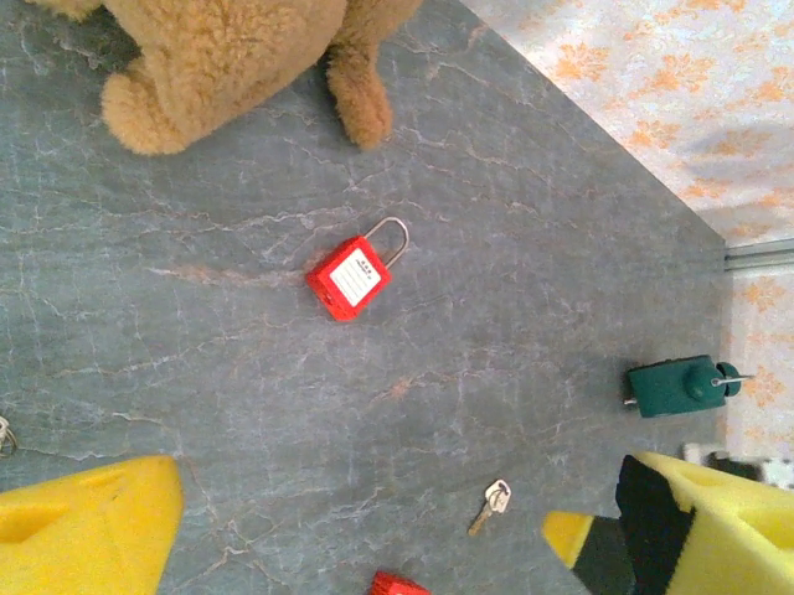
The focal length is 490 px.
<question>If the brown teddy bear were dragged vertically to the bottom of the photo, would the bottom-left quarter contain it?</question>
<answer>Yes.</answer>
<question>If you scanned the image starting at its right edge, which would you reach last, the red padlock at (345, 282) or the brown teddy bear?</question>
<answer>The brown teddy bear.</answer>
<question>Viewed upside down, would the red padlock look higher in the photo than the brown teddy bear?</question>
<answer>Yes.</answer>
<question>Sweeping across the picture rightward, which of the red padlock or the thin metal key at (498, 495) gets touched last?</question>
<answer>The thin metal key.</answer>
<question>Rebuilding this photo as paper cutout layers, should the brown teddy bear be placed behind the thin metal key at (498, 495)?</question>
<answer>No.</answer>
